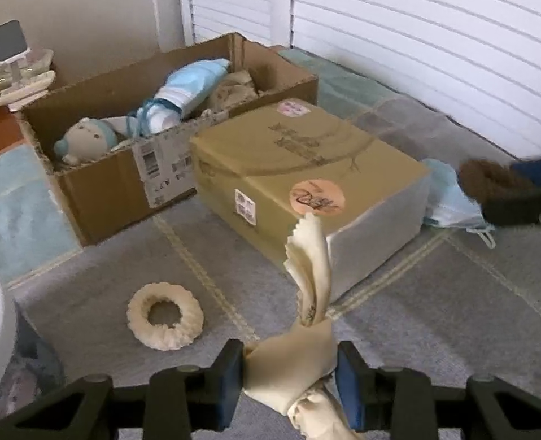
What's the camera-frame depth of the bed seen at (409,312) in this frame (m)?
about 0.237 meters
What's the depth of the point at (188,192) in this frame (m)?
about 0.318 meters
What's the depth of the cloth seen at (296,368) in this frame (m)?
about 0.138 meters
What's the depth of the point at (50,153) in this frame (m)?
about 0.347 meters
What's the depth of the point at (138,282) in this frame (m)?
about 0.263 meters
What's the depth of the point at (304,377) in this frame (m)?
about 0.137 meters
